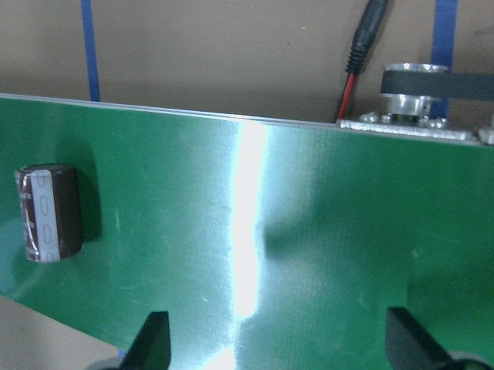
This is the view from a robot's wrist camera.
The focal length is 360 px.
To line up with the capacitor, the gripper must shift left.
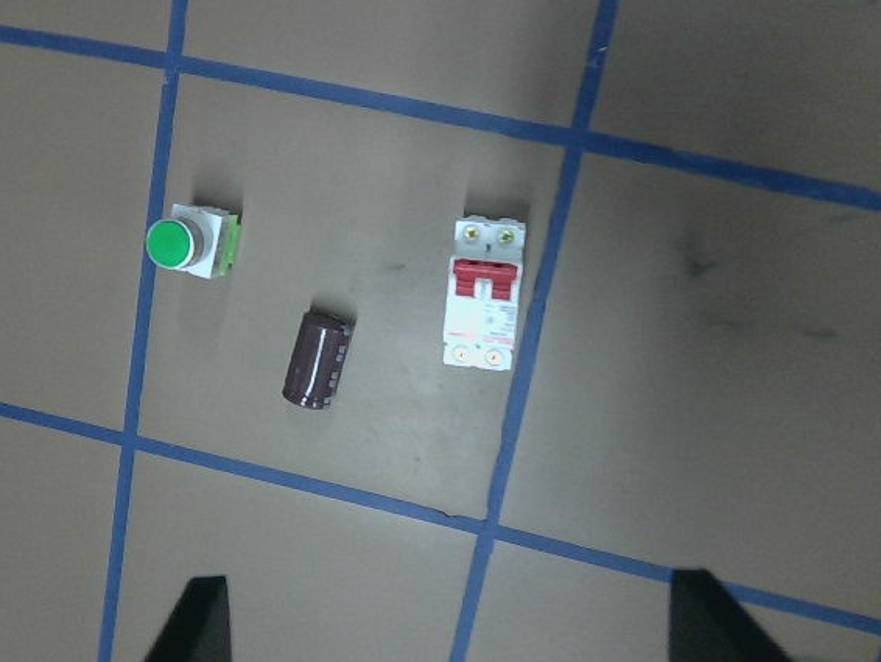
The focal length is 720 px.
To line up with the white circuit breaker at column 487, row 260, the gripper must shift right.
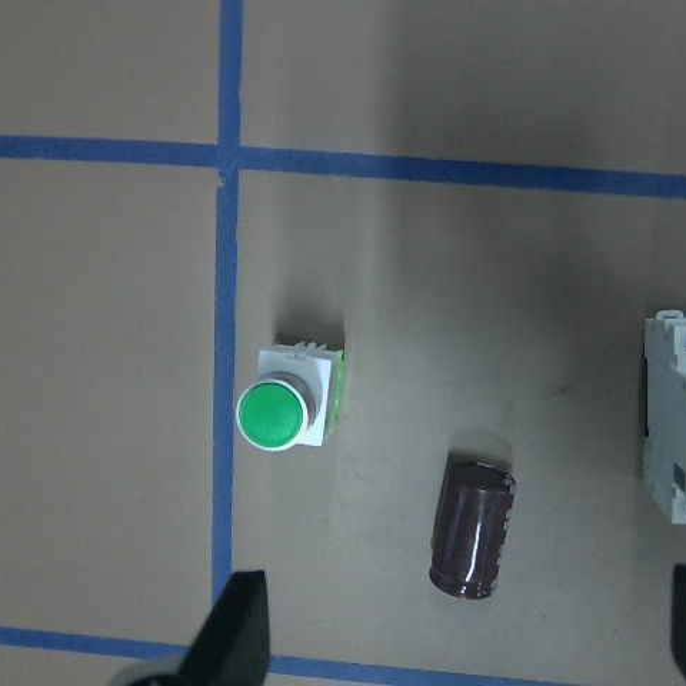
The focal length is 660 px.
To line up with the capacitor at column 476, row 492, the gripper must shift right.
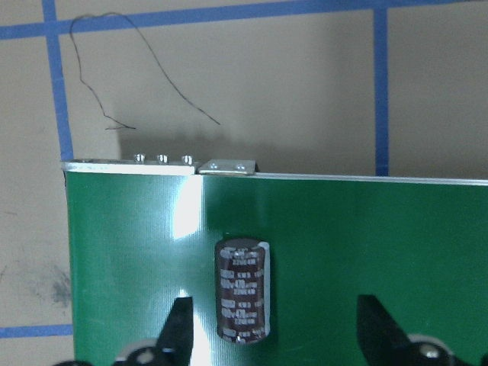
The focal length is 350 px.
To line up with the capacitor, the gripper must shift left.
